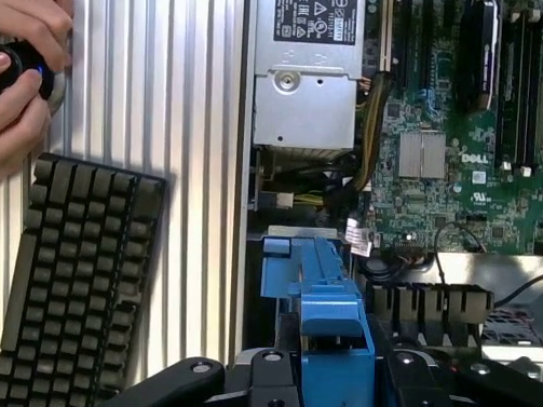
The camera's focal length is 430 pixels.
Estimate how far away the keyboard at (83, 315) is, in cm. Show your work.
Physical size ≈ 12.1 cm
Edge pixels: (8, 300), (135, 326)
Size in pixels = √((135 − 8)² + (326 − 300)²) = 130 px
Distance = focal length × physical size / size in pixels = 430 × 12.1 / 130 = 40.0 cm
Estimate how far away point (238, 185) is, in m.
0.262
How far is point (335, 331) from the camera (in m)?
0.120
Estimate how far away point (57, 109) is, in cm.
42.9
